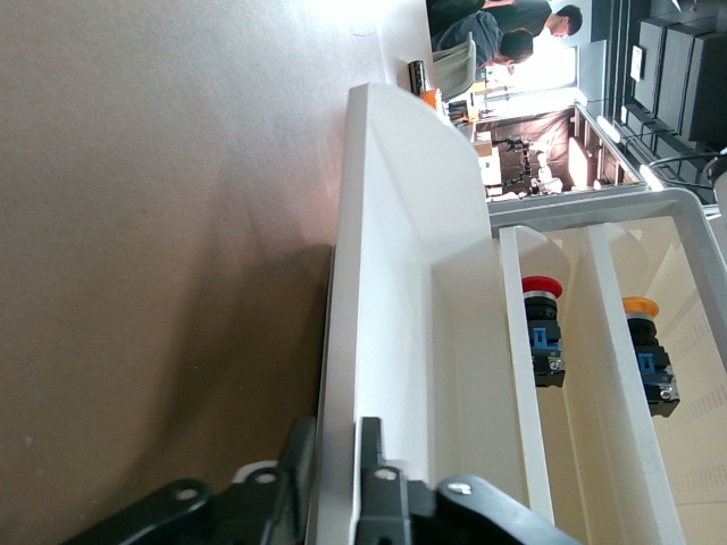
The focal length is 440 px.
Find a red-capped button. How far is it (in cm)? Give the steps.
Location: (543, 287)
Endpoints: (522, 283), (562, 289)
Apparent span = √((562 − 522)² + (289 − 283)²) = 40 px
Real span ≈ 3.1 cm
Distance = focal length × real span / apparent span = 440 × 3.1 / 40 = 34.1 cm
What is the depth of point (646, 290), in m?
0.40
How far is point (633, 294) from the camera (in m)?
0.40
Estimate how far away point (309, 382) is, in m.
0.33
